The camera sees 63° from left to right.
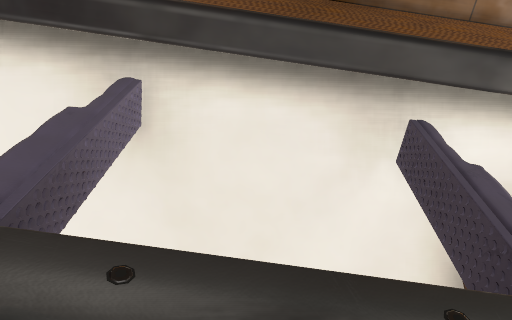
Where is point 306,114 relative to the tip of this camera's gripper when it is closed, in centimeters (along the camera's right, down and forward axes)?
(1.8, -0.5, 1.6)

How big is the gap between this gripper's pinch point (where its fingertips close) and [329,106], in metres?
0.035

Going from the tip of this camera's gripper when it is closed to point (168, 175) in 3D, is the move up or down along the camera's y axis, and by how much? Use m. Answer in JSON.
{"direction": "down", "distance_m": 0.028}

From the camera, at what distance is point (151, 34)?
193 mm

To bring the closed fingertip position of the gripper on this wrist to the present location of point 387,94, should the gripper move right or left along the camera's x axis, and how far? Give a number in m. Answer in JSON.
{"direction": "right", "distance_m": 0.061}

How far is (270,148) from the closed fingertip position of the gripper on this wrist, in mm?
27

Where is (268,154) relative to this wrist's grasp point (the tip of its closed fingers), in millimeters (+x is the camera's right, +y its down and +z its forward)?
(-1, 16, 26)

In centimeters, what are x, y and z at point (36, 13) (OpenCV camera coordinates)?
(-9.9, -6.6, 19.0)

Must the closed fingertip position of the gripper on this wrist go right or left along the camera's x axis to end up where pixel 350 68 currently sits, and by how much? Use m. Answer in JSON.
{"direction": "right", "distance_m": 0.036}

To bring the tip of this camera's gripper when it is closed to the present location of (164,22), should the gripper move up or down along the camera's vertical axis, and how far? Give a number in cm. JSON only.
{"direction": "up", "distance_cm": 4.3}

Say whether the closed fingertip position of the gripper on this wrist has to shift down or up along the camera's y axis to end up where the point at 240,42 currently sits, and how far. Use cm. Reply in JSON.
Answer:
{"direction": "up", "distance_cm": 3.5}

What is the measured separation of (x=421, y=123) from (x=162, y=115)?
131 millimetres

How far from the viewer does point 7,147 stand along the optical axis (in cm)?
23.7

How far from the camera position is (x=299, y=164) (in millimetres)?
235

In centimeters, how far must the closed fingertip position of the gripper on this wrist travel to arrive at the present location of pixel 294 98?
2.3

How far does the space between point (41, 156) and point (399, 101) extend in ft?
0.566

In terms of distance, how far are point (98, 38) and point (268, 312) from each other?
195 millimetres

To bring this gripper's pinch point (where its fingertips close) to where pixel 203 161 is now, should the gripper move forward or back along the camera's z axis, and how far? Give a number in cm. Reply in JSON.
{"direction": "forward", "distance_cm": 2.9}

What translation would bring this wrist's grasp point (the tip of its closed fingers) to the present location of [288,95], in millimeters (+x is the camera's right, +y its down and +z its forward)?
(9, -15, 14)

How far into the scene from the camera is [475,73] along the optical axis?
0.641 ft
